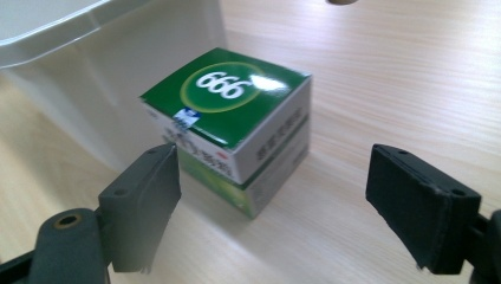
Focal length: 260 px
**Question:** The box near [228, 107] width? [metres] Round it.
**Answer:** 0.11

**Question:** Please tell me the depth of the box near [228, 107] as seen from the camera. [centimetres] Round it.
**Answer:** 15

